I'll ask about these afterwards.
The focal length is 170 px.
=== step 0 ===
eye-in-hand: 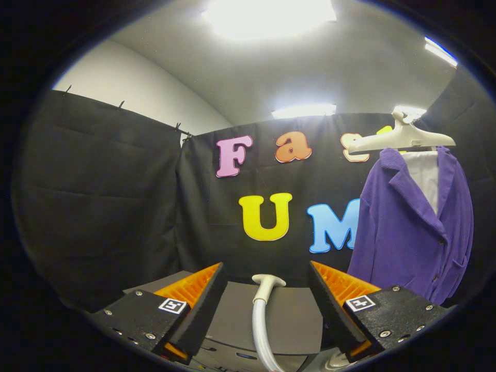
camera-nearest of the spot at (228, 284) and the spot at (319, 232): the spot at (228, 284)
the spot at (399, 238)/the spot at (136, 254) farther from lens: the spot at (136, 254)
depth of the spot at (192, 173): 1120 mm
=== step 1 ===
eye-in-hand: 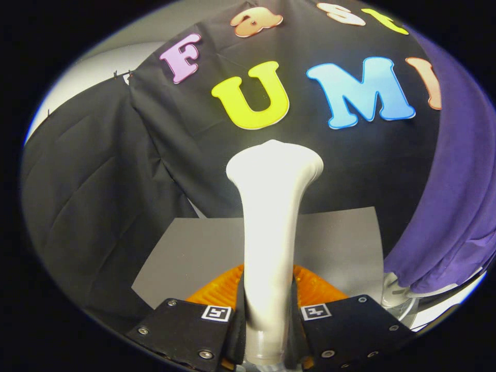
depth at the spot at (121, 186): 698 mm
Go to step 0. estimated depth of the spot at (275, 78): 1825 mm
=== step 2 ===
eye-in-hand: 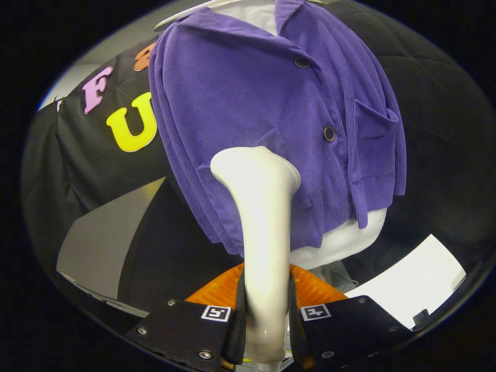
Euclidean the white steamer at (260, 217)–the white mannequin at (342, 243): 261 mm
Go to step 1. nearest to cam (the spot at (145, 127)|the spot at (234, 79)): the spot at (234, 79)
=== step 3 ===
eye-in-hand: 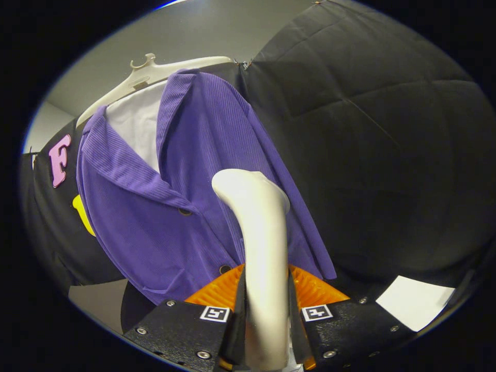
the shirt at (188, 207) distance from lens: 212 mm
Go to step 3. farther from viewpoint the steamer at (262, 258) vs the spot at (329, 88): the spot at (329, 88)
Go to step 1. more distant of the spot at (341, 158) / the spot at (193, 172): the spot at (193, 172)
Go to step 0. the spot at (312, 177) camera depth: 912 mm
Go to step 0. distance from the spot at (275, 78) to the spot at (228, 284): 2481 mm
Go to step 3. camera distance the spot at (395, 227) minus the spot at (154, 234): 220 mm
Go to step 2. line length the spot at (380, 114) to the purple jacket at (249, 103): 188 mm
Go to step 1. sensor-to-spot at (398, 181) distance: 485 mm
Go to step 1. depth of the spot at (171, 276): 304 mm
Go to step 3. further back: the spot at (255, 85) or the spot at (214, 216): the spot at (255, 85)
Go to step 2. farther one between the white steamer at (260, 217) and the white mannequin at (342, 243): the white mannequin
